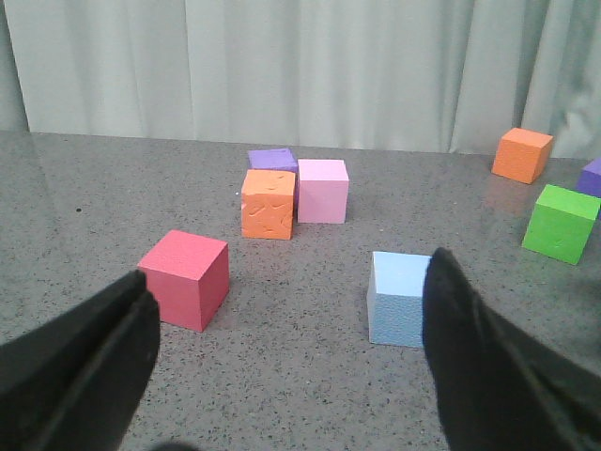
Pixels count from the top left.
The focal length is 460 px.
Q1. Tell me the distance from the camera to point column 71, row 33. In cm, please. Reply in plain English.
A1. The camera depth at point column 71, row 33 is 73.5 centimeters.

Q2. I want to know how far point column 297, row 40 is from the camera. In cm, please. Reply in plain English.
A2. From the lens, point column 297, row 40 is about 72.0 centimeters away.

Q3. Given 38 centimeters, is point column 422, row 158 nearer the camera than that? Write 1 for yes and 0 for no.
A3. 0

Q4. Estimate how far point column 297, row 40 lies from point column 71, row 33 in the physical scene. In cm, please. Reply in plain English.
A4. In the real scene, point column 71, row 33 and point column 297, row 40 are separated by 35.7 centimeters, point to point.

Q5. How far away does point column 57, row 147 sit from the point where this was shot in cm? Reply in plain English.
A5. Point column 57, row 147 is at a depth of 75.9 centimeters.

